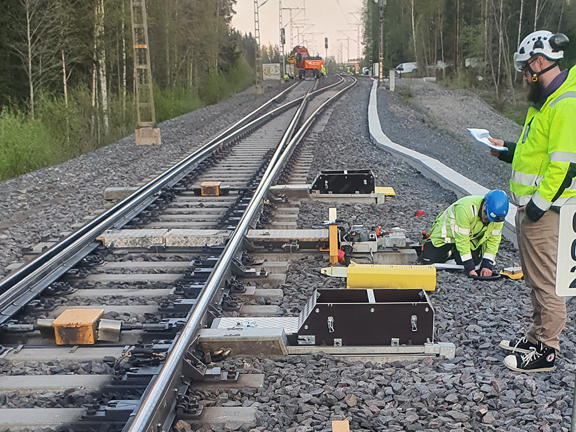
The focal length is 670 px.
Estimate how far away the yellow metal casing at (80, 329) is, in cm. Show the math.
Opposite edges: (52, 324), (98, 324)
Actual size: about 30.5 cm
Size in the image = 98 - 52 = 46 px
Distance = focal length * actual size / size in the image = 670 * 30.5 / 46 = 444.2 cm
